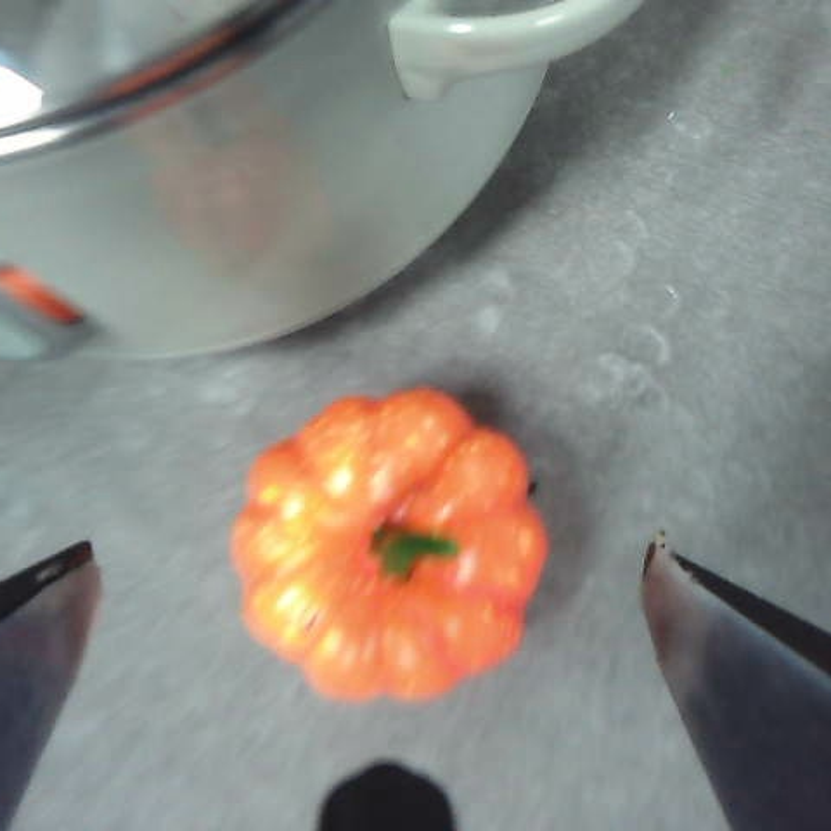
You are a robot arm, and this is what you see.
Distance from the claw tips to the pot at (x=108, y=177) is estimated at 8.4 cm.
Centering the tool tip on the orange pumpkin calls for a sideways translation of 0.5 cm to the right.
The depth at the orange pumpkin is 19.1 cm.
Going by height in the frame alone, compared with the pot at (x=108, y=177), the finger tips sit lower.
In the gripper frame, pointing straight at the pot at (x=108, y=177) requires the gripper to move up.
